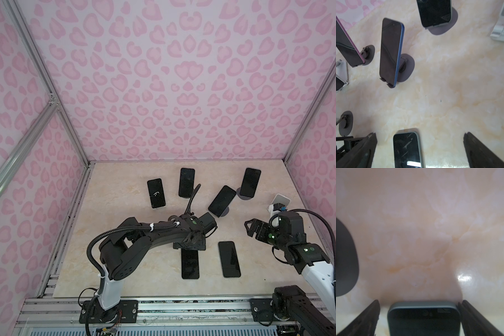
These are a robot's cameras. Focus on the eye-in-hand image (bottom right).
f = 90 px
* **the round stand at column 339, row 284 offset left or right of the fingertips (centimetres; count right as positive):** -8.1
* **the phone at column 423, row 319 vertical misalignment, end effector frame (centimetres; use signs: + is down):** 1.0
* **the phone at column 423, row 319 L-R distance from jaws (centimetres; count right as positive):** 0.5
* **remaining stroke from fingertips to the round stand at column 339, row 284 (centimetres):** 1.2
* **the phone at column 423, row 319 depth value (centimetres):** 9.3
